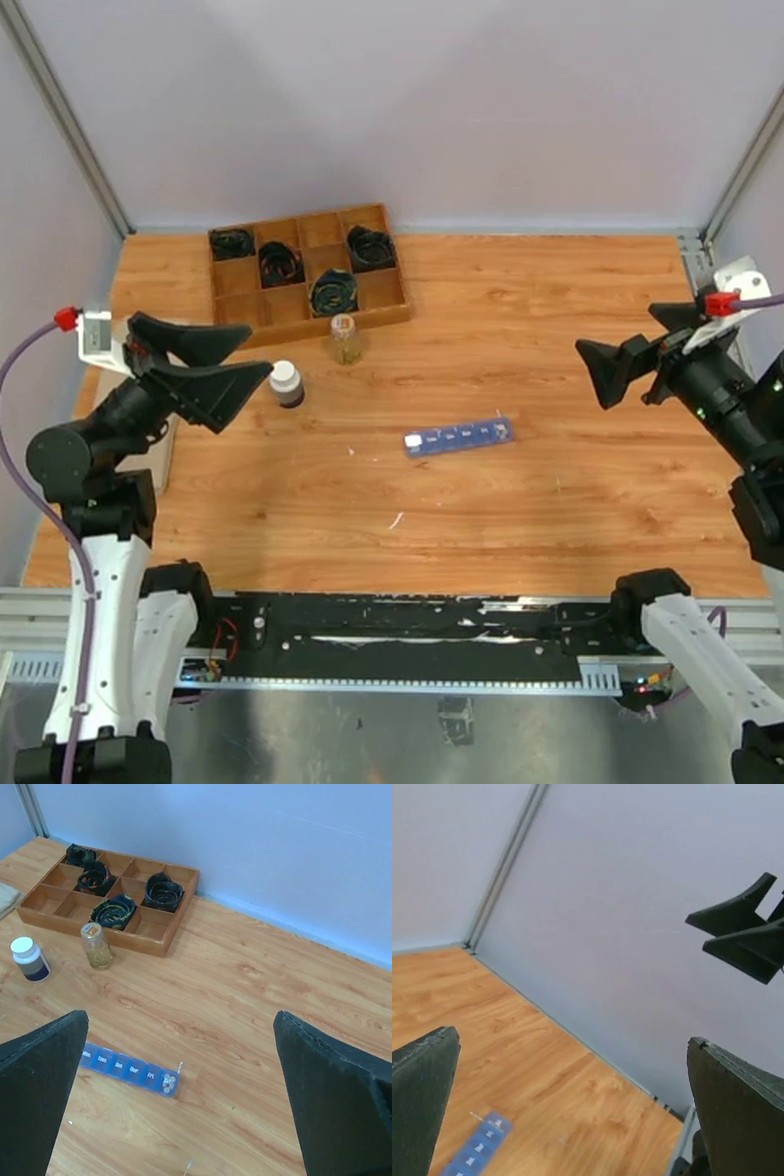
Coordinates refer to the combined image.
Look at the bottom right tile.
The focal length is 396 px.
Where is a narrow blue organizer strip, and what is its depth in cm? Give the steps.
Location: (470, 1165)
Edge pixels: (453, 1156), (480, 1173)
Apparent size = √((480 − 453)² + (1173 − 1156)²) = 32 px
True size ≈ 4.2 cm
Distance = focal length × true size ÷ apparent size = 396 × 4.2 ÷ 32 = 52.0 cm
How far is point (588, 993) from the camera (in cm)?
101.2
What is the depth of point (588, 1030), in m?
1.031
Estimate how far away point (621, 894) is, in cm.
92.6
